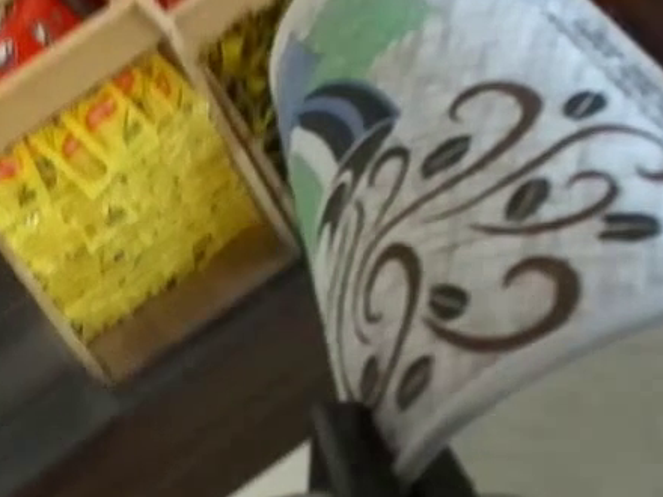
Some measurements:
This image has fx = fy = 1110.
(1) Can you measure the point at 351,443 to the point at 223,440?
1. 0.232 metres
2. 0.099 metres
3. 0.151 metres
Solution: 1.
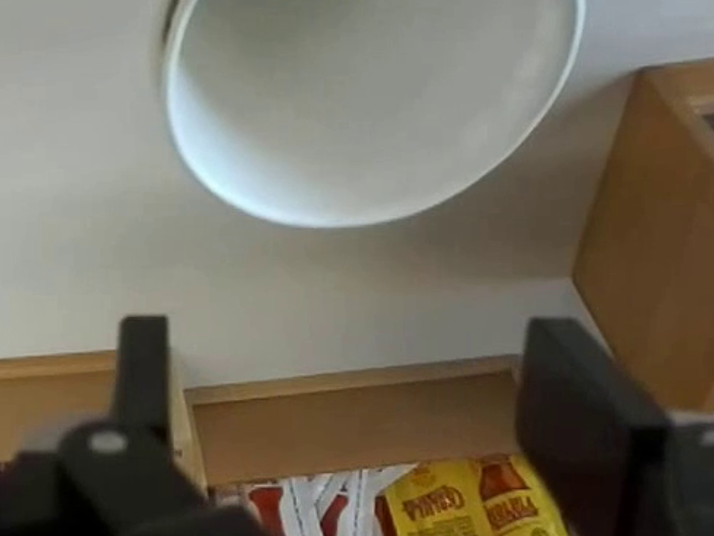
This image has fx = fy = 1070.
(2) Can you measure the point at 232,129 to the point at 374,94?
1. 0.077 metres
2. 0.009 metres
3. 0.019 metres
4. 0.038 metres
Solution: 4.
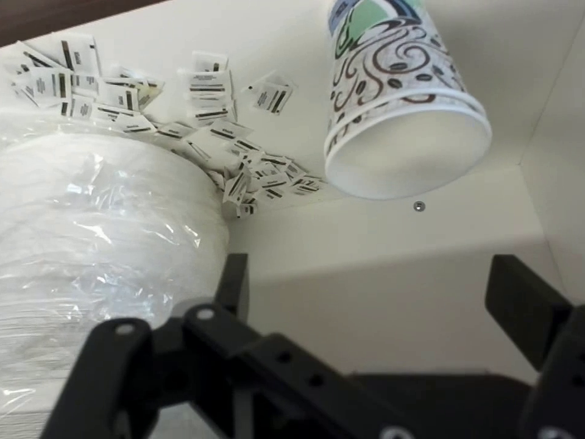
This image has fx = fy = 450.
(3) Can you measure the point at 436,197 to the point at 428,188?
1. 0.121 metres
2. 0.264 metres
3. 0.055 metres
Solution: 2.
